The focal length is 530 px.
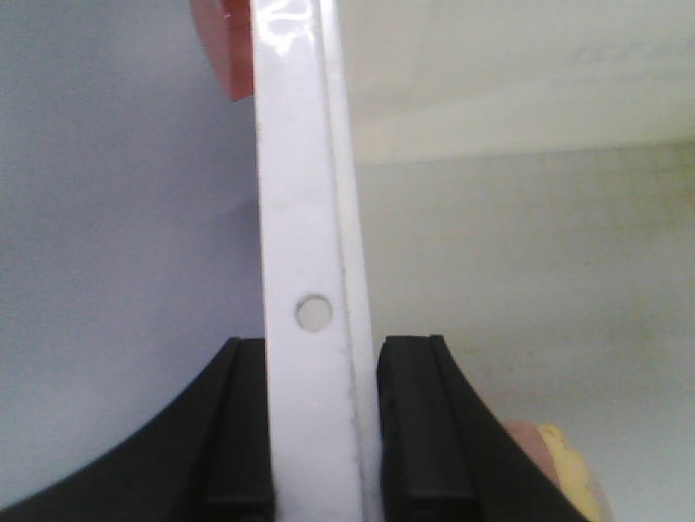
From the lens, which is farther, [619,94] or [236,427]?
[619,94]

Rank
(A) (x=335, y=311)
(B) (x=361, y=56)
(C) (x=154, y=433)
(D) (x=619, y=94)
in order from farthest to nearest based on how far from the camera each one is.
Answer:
(D) (x=619, y=94) → (B) (x=361, y=56) → (A) (x=335, y=311) → (C) (x=154, y=433)

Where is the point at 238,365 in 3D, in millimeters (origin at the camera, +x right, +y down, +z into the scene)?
(-18, 23, 99)

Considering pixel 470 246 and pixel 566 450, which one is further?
pixel 470 246

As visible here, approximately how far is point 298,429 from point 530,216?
0.921 feet

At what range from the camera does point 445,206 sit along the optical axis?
1.080ft

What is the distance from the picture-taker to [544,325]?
31.0cm

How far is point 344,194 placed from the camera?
0.369ft

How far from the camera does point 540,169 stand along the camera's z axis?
343 millimetres

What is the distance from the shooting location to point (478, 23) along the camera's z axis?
213 millimetres

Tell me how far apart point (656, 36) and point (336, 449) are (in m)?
0.23

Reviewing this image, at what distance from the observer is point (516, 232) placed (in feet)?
1.08

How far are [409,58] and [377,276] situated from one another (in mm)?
128

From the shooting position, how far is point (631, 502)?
28.2cm

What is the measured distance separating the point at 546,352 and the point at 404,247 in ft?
0.33

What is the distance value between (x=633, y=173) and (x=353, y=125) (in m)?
0.19

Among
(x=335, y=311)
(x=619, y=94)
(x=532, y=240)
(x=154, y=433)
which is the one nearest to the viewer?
(x=154, y=433)

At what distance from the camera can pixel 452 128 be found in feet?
1.00

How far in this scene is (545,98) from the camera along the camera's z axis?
0.28 m

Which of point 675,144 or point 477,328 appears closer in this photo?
point 477,328

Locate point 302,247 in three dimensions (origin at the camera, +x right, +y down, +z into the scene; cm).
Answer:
(-0.6, 0.1, 10.4)

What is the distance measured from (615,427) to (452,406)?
25.8cm

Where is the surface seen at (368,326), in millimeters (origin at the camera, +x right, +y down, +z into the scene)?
(6, 16, 101)
